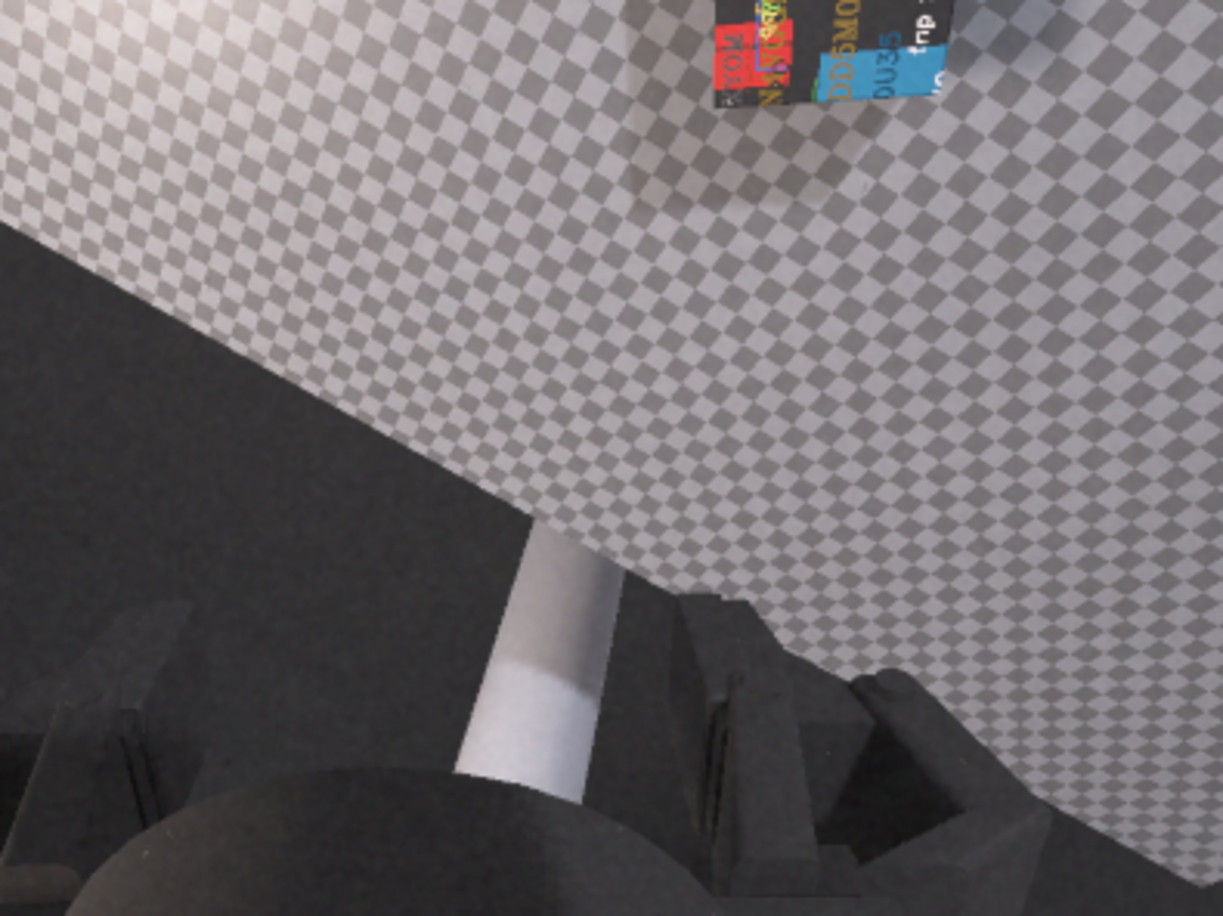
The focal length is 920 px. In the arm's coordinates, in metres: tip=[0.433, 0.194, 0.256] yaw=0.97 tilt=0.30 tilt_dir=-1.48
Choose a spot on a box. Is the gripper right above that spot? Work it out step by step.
Box: pixel (834, 10)
Spot straight below the gripper: (622, 173)
Offset right in the picture ≈ 0.053 m
Offset up in the picture ≈ 0.054 m
Picture right, in the arm's axes = (cos(yaw), sin(yaw)) = (cos(0.97), sin(0.97)) = (0.565, 0.825)
Picture up, in the arm's axes = (-sin(yaw), cos(yaw)) = (-0.825, 0.565)
Move = offset right × picture right + offset up × picture up = 0.053 × (0.565, 0.825) + 0.054 × (-0.825, 0.565) = (-0.015, 0.074) m
New position = tip + move = (0.433, 0.194) + (-0.015, 0.074) = (0.418, 0.268) m
Length of the move = √((-0.015)² + 0.074²) = 0.076 m
Lined up (within 0.02 m)? 0.076 ≥ 0.02, so no
